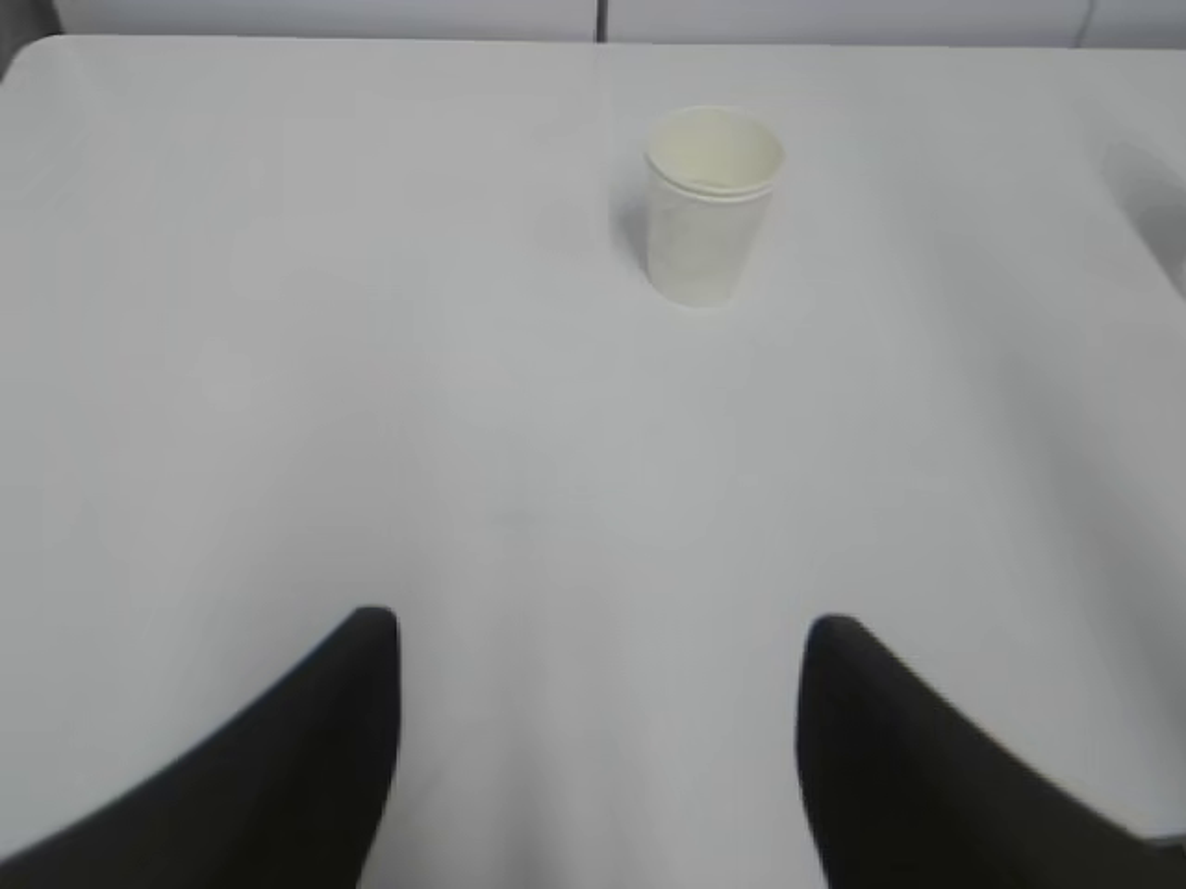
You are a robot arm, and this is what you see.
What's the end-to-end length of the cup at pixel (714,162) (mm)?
about 100 mm
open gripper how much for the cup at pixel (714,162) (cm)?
about 5.6 cm
